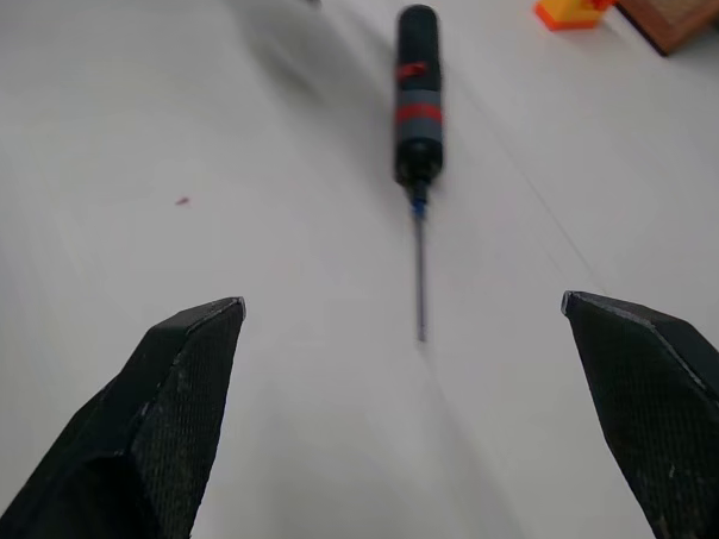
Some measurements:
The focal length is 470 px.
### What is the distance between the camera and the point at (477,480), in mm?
Approx. 214 mm.

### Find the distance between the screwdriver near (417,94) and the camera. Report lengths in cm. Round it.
Approx. 30 cm.

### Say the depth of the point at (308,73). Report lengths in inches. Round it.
Approx. 13 in.

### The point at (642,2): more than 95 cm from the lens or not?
No.

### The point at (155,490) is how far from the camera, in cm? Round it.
Approx. 6 cm.

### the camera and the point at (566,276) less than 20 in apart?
Yes.

